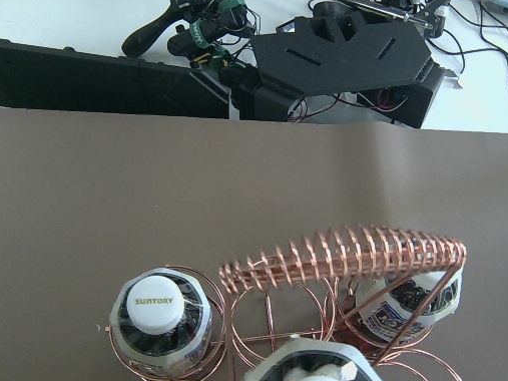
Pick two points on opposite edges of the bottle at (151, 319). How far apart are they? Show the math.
Real size ≈ 6.2 cm
Edges: (111, 311), (210, 333)
Apparent size = √((210 - 111)² + (333 - 311)²) = 101 px
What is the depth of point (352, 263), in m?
0.163
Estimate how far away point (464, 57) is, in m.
0.835
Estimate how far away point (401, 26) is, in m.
0.659
